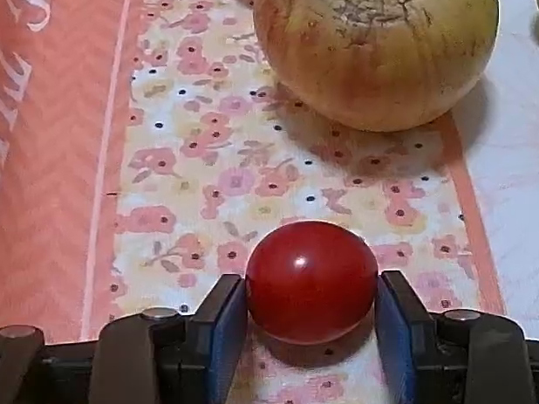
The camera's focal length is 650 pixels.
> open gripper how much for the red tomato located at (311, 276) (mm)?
30 mm
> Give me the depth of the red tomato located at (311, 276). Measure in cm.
14.3 cm
